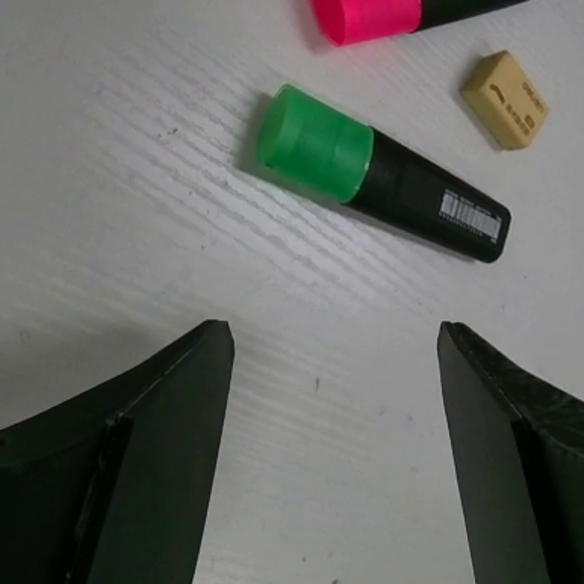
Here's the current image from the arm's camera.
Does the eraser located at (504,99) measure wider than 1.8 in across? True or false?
false
